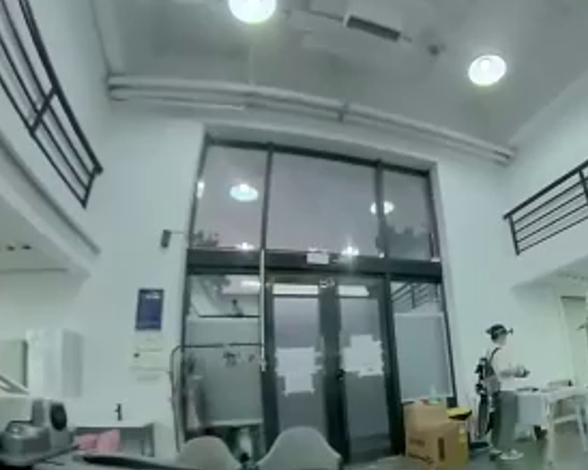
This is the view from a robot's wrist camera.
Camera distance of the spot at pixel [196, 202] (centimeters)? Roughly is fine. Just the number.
462

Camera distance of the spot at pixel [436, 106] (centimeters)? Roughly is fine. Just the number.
524

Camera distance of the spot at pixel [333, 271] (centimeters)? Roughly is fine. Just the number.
443

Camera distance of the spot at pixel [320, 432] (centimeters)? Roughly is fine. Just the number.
355

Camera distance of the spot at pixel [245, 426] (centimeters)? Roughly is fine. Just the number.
352

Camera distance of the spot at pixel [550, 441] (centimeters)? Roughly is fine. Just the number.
210

